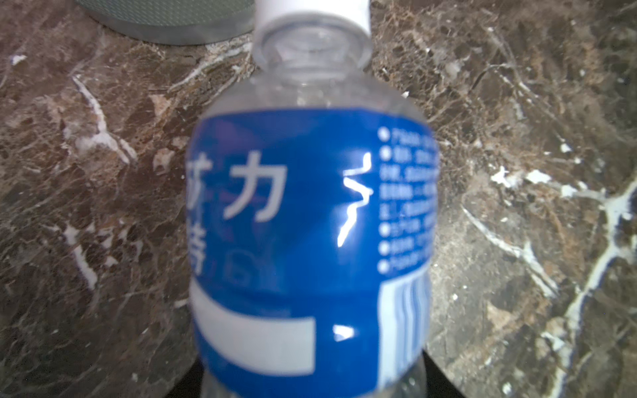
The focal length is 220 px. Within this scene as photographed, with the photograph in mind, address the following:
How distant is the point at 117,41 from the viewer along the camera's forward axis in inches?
6.06

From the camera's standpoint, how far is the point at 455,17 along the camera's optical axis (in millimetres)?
162

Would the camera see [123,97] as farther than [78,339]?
Yes

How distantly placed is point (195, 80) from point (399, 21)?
149mm

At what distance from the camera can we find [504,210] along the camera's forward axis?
0.142 m

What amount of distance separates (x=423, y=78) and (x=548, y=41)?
0.097 m

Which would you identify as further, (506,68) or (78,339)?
(506,68)

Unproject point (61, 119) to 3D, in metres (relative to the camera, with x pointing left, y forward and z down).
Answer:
(0.163, 0.145, -0.043)

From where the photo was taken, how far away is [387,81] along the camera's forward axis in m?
0.153

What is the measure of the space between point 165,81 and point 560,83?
27.2 centimetres

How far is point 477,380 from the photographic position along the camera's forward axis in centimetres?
6.1

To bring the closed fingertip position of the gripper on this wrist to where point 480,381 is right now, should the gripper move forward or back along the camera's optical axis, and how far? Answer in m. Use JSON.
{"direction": "back", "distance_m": 0.034}

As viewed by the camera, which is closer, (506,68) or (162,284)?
(162,284)

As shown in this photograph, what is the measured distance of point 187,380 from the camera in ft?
0.255

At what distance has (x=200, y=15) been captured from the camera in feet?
0.435

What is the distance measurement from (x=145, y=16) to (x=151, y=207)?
10.5 centimetres

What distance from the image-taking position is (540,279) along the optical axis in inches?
5.36

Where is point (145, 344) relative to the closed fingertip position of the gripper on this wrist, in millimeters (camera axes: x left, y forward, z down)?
(94, 33, 30)

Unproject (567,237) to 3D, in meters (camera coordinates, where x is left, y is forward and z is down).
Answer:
(-0.160, 0.140, 0.027)

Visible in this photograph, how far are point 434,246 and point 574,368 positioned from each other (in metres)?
0.099

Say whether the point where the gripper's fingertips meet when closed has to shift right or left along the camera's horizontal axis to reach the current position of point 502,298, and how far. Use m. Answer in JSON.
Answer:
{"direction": "right", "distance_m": 0.115}

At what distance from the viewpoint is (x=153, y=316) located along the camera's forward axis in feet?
0.424

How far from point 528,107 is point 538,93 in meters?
0.014

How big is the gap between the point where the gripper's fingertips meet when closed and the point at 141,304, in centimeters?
10.5

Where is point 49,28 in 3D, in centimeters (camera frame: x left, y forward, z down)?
(18.2, 15.5, -10.6)
